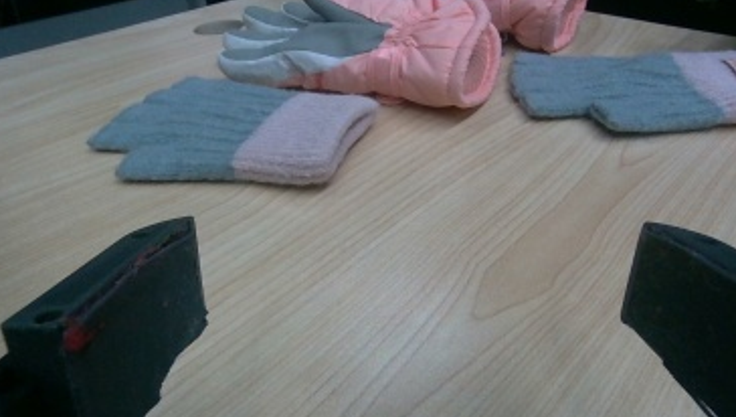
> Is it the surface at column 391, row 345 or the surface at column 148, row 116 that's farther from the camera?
the surface at column 148, row 116
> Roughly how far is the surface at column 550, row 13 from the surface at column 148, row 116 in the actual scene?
27.6 cm
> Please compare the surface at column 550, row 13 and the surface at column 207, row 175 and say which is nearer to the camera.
the surface at column 207, row 175
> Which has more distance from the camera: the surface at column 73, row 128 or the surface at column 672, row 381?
the surface at column 73, row 128
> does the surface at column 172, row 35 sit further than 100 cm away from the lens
no
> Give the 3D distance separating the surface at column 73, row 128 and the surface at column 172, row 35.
18.7 cm
